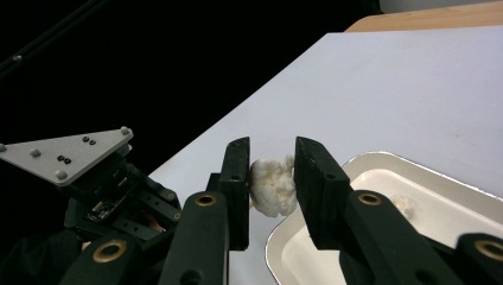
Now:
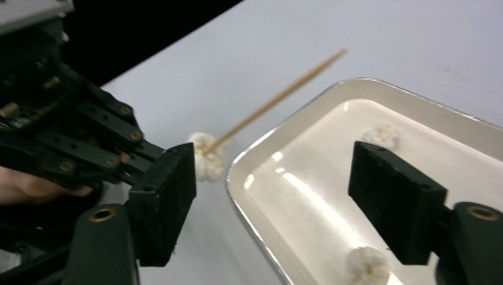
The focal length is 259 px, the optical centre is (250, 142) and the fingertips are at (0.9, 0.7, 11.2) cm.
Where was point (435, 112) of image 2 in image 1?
[442, 181]
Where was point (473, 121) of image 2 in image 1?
[475, 191]
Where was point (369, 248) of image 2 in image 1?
out of view
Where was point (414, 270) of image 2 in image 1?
out of view
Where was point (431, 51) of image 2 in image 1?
[440, 118]
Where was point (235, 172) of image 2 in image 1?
[271, 245]
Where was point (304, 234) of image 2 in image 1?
out of view
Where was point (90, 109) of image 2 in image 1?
[147, 197]
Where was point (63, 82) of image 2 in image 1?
[129, 180]
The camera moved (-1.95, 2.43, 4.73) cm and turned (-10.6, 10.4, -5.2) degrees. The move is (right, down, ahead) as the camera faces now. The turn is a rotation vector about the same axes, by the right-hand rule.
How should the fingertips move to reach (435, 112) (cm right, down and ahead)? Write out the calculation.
Match in image 1: (442, 181)
Lens distortion: small
Without the rotation = (442, 181) rotated by (10.6, -10.4, 5.2) degrees = (373, 144)
Shift in x = 373 - 435 = -62 px
Pixels from centre = 373 - 250 = 123 px
Depth = (focal length · move right - pixels from centre · move ahead) / shift = (259 · (-1.95) - 123 · 4.73) / (-62) = (-505.05 - 581.79) / (-62) = -1086.84 / (-62) = 17.5 cm
Right of the camera = (x - centre x) · depth / focal length = (435 - 250) · 17.5 / 259 = 12.5 cm
Down from the camera = (y - centre y) · depth / focal length = (112 - 142) · 17.5 / 259 = -2.0 cm
From the fingertips = (right, down, depth) - fingertips = (12.5, -2.0, 17.5) - (0.9, 0.7, 11.2) = (11.6, -2.7, 6.3) cm
Would closing now pinch that exact spot? no
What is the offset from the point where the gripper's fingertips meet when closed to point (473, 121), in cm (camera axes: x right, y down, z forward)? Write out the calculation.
Match in image 1: (475, 191)
Lens distortion: small
Without the rotation = (475, 191) rotated by (10.6, -10.4, 5.2) degrees = (397, 155)
Shift in x = 397 - 473 = -76 px
Pixels from centre = 397 - 250 = 147 px
Depth = (focal length · move right - pixels from centre · move ahead) / shift = (259 · (-1.95) - 147 · 4.73) / (-76) = (-505.05 - 695.31) / (-76) = -1200.36 / (-76) = 15.8 cm
Right of the camera ≈ 13.8 cm
Down from the camera ≈ -1.3 cm
From the fingertips = (right, down, depth) - fingertips = (13.8, -1.3, 15.8) - (0.9, 0.7, 11.2) = (12.9, -2.0, 4.6) cm
Would closing now pinch that exact spot? no
